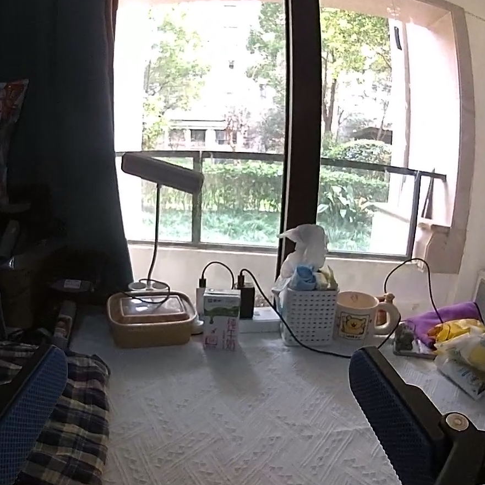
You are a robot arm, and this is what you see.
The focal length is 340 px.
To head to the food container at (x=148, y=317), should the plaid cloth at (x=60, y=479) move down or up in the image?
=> up
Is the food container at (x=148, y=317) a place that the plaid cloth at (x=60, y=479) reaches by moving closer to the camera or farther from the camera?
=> farther
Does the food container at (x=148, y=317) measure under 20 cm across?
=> Yes
